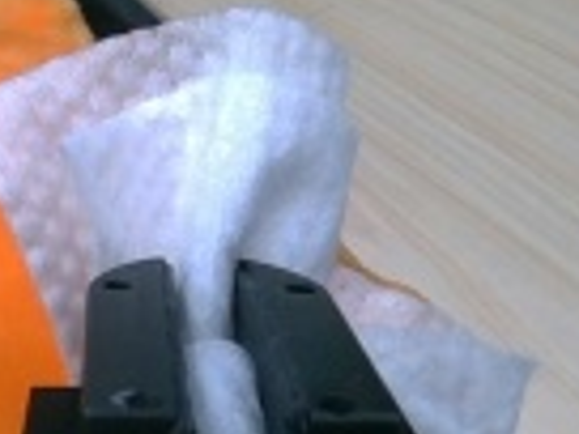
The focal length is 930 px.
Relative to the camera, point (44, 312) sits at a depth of 11 centimetres.
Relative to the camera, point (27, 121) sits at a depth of 12 centimetres.
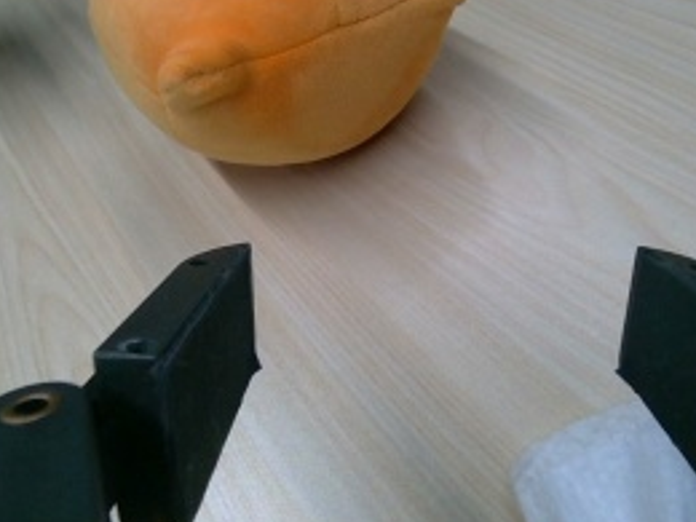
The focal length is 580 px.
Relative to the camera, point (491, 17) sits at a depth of 28 centimetres.
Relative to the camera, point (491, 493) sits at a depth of 16 centimetres.
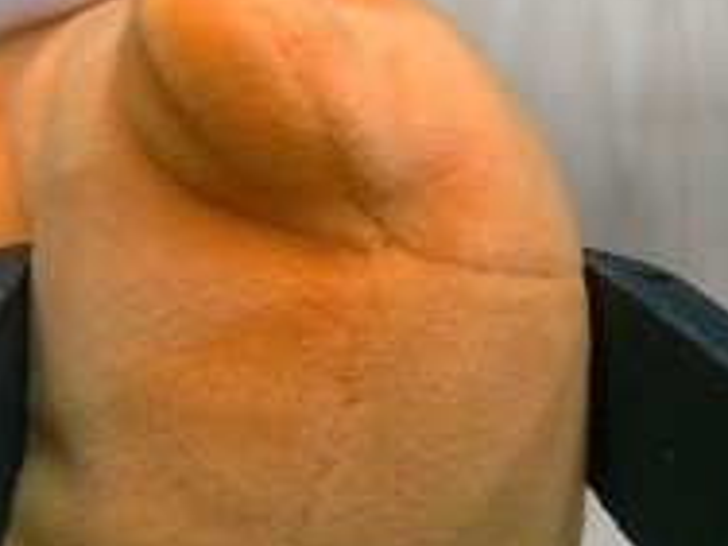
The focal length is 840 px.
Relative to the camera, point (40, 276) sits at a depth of 8 centimetres.
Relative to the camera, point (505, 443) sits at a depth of 8 centimetres.
